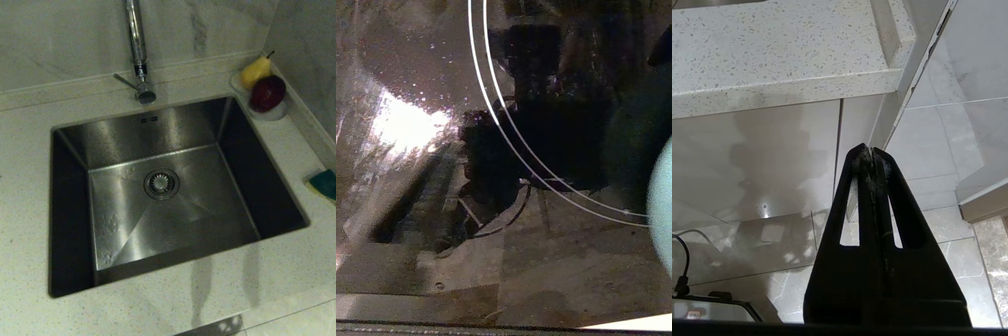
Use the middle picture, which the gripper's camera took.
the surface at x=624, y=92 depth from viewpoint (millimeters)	127
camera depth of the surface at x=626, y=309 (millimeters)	173
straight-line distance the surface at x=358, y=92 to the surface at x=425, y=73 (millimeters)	30
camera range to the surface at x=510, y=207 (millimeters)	151
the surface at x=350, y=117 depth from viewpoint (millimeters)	138
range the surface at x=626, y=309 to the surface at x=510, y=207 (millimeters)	98
